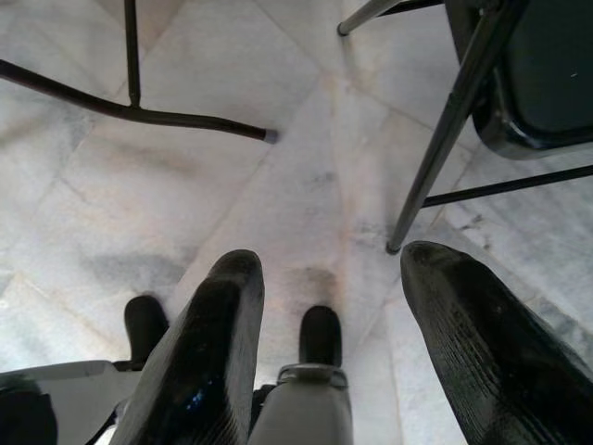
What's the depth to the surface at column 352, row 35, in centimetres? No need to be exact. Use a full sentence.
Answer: In camera coordinates, the surface at column 352, row 35 has a depth of 72 cm.
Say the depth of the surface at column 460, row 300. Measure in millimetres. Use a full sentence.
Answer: From the viewpoint of this photo, the surface at column 460, row 300 is 71 mm away.
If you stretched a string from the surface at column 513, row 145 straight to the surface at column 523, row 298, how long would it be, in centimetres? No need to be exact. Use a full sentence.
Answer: The estimated distance from the surface at column 523, row 298 to the surface at column 513, row 145 is 46 cm.
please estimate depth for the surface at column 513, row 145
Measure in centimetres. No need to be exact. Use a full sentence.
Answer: The distance between the lens and the surface at column 513, row 145 is 29 cm.
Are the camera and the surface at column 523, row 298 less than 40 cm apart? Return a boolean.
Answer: False
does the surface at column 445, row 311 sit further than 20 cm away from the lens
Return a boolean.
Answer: False
